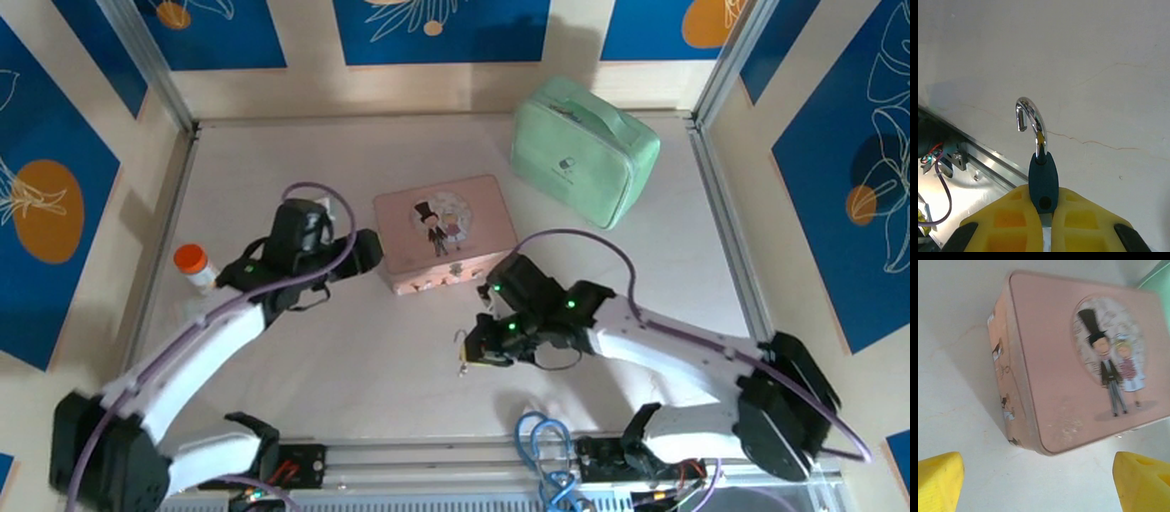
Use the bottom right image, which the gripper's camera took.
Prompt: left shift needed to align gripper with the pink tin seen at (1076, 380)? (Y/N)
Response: N.

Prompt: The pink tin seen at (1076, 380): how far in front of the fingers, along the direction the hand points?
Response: 11.7 centimeters.

